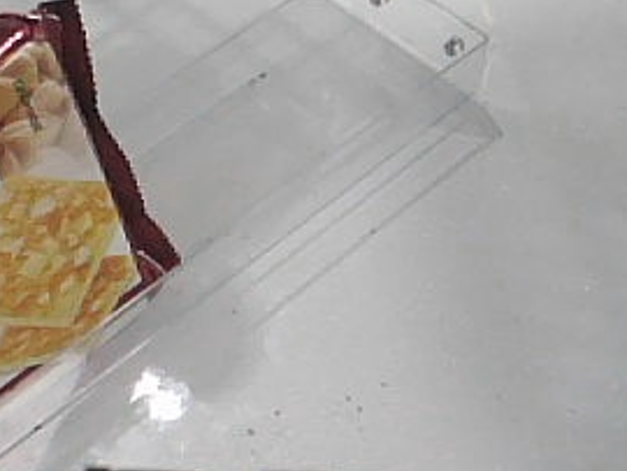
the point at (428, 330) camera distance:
442mm.
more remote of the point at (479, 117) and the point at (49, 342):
The point at (479, 117).
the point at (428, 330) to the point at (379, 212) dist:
61mm.
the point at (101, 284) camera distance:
405mm.
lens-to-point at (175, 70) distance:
524mm.
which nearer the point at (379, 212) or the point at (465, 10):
The point at (379, 212).
